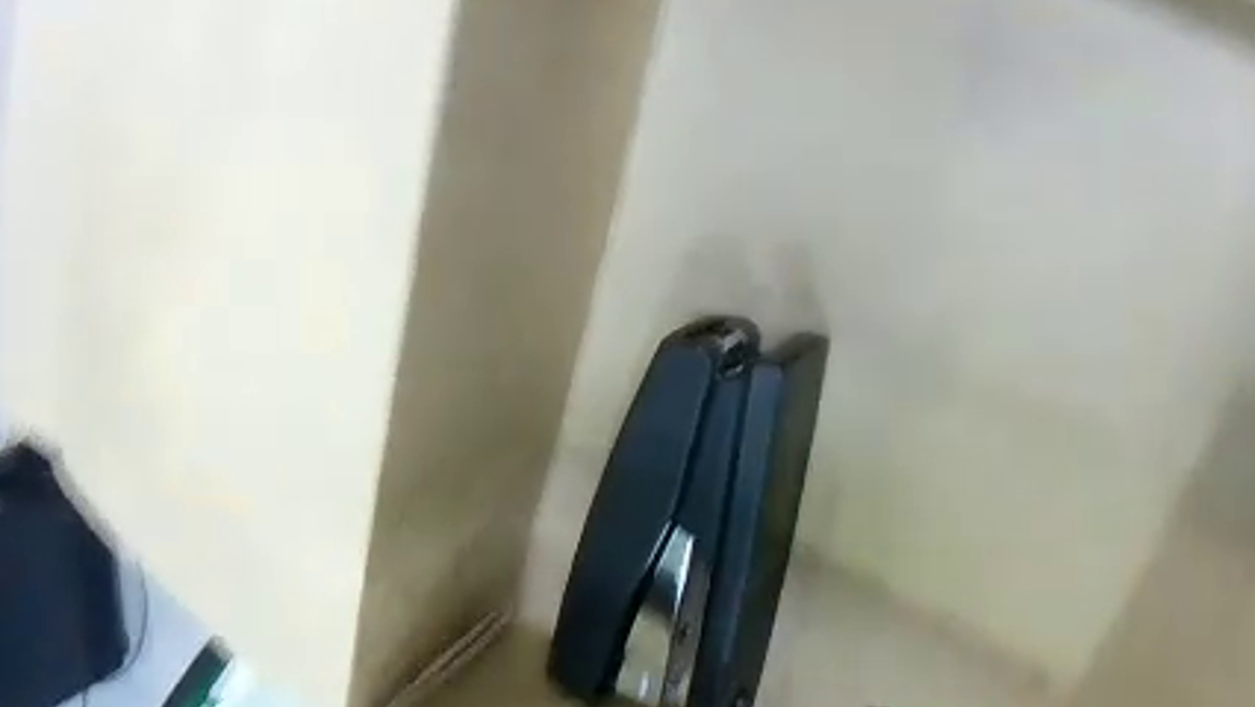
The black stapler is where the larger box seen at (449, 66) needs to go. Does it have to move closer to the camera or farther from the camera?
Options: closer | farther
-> farther
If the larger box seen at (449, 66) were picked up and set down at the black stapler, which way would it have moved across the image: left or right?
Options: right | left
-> right
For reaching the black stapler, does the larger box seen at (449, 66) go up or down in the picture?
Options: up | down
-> down
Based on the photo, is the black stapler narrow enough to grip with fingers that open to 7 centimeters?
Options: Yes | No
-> Yes
